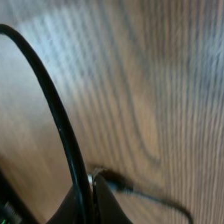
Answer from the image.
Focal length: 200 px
camera range to the surface at <194, 200> - 191 millimeters
closest between the surface at <198, 138> and the surface at <205, 210> - the surface at <198, 138>
the surface at <153, 17> depth estimate - 113 millimeters
the surface at <42, 186> distance to camera - 246 millimeters
the surface at <46, 106> distance to camera - 168 millimeters
